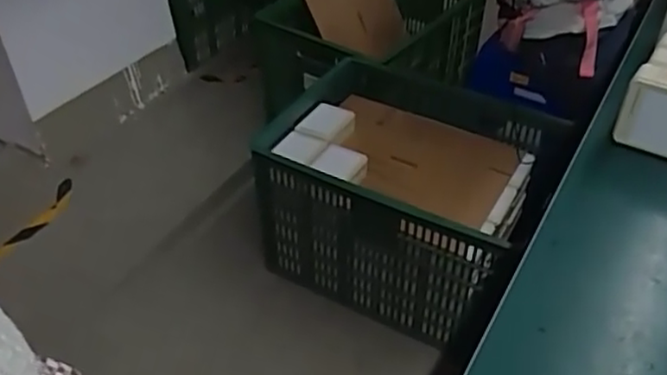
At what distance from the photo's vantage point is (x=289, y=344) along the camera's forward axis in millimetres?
1637

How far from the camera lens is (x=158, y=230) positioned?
208.2 cm

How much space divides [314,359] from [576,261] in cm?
93.4

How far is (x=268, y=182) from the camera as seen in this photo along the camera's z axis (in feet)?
5.194

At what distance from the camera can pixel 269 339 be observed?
1.670 m

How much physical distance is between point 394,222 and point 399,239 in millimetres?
54

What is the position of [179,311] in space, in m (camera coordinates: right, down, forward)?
(-0.438, 0.353, 1.869)

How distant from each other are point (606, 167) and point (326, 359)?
89.3cm

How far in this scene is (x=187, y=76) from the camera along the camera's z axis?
99.17 inches

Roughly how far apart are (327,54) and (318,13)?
0.810ft

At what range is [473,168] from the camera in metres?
1.638

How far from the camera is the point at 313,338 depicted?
1.632 m

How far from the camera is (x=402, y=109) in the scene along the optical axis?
5.981ft

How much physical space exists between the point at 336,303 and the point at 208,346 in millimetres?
364

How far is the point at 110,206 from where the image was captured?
2.153m

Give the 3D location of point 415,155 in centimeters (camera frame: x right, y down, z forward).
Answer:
(21.9, -8.7, 176.6)

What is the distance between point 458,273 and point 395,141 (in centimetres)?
50.9

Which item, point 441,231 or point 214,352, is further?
point 214,352

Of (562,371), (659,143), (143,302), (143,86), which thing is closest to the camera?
(562,371)

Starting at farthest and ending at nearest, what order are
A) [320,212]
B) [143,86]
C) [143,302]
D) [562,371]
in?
1. [143,86]
2. [143,302]
3. [320,212]
4. [562,371]

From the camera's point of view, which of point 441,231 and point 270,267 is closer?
point 441,231

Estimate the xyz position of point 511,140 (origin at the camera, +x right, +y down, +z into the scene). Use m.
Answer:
(0.465, -0.123, 1.713)

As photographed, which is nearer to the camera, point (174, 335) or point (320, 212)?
point (320, 212)
